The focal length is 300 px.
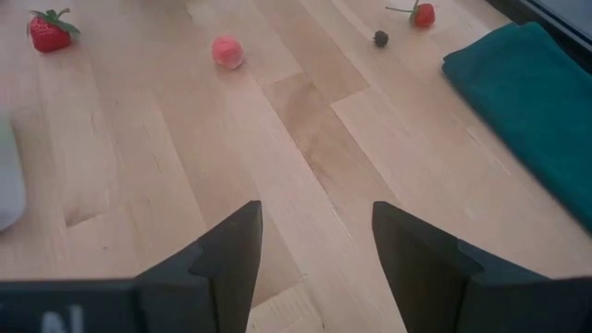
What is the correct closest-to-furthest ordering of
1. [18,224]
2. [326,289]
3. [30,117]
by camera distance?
1. [326,289]
2. [18,224]
3. [30,117]

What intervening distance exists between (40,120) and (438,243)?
1.116 ft

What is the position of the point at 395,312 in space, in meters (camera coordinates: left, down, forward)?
(-0.066, 0.096, 0.196)

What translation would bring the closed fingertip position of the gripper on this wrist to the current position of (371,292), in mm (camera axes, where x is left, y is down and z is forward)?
(-41, 67, 93)

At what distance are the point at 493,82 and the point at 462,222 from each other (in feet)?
0.46

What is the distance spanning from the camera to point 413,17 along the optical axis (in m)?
0.33

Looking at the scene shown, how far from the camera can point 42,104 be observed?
28.2 cm

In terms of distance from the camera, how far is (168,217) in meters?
0.23

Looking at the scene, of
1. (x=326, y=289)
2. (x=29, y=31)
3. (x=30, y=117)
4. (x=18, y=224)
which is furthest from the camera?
(x=29, y=31)

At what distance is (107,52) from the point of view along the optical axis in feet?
1.03

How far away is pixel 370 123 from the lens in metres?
0.27

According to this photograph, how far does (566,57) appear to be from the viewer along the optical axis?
0.28 metres

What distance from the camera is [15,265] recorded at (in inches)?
8.35

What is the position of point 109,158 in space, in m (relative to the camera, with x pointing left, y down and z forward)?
(0.157, -0.006, 0.253)

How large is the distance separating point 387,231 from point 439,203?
0.525 ft

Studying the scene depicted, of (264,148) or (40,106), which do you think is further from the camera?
(40,106)

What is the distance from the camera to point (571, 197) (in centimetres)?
22.7

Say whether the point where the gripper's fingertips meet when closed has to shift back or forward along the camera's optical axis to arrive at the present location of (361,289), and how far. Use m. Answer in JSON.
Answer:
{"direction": "forward", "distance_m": 0.094}

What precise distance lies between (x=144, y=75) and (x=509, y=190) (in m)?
0.34

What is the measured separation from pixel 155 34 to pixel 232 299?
1.114 ft

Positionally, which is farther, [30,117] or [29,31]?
[29,31]

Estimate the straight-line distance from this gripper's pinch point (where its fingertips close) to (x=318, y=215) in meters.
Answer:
0.12

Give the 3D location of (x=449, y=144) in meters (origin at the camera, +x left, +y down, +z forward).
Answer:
(-0.132, -0.018, 0.256)

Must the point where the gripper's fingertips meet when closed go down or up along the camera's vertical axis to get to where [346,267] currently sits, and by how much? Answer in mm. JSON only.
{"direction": "down", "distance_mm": 53}

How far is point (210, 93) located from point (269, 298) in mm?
190

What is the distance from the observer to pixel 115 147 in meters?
0.26

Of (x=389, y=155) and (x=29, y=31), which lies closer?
(x=389, y=155)
